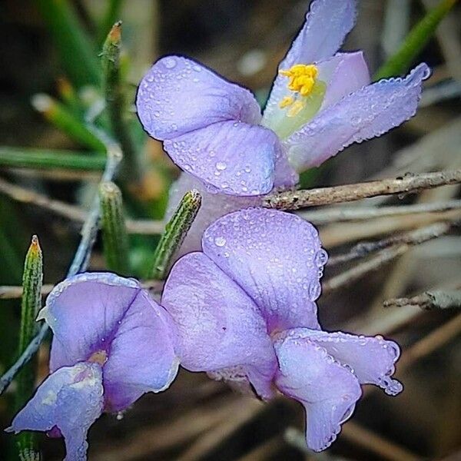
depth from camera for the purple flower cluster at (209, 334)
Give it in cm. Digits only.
7.2
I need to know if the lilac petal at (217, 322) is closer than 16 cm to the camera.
Yes.
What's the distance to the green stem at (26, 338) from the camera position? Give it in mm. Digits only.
83
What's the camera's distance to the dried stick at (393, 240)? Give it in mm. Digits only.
89
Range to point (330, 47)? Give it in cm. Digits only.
8.4
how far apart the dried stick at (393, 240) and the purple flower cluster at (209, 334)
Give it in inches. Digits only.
0.9
